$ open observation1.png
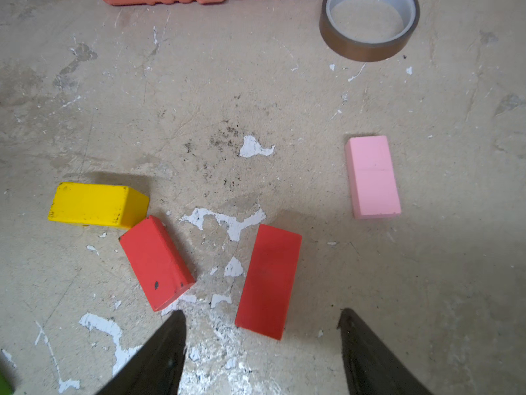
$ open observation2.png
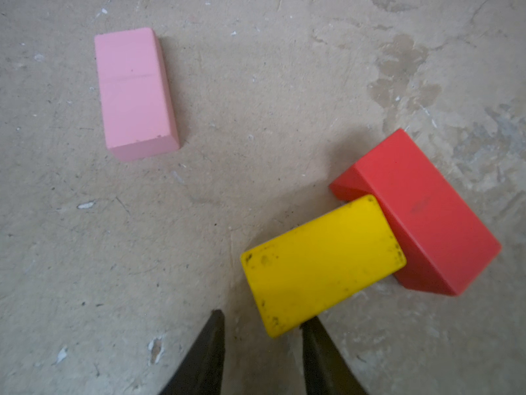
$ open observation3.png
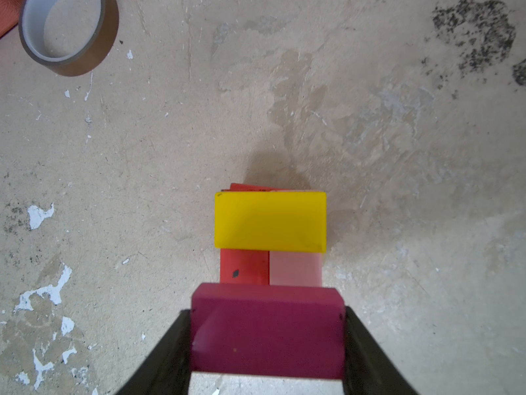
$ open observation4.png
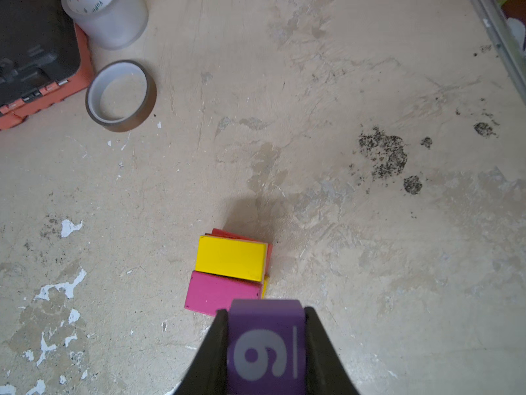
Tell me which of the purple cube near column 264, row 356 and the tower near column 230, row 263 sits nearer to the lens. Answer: purple cube
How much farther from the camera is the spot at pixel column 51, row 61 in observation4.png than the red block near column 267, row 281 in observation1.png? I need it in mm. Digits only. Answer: 121
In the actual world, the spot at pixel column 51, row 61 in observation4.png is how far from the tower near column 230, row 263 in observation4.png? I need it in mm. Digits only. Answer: 314
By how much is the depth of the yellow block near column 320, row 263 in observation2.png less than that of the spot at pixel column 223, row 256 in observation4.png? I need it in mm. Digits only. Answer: 105
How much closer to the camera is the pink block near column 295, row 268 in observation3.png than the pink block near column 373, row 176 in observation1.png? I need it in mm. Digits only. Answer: 46
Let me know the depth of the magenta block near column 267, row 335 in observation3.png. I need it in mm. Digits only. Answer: 77
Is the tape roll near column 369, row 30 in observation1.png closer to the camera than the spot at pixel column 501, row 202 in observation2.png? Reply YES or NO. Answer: NO
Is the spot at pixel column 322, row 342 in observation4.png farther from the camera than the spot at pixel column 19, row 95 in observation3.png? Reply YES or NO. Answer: NO
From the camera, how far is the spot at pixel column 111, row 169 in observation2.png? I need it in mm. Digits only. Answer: 112
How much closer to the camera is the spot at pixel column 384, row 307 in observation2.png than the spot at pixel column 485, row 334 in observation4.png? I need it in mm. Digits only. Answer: 96
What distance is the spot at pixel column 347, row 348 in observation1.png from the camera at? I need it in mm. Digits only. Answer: 84
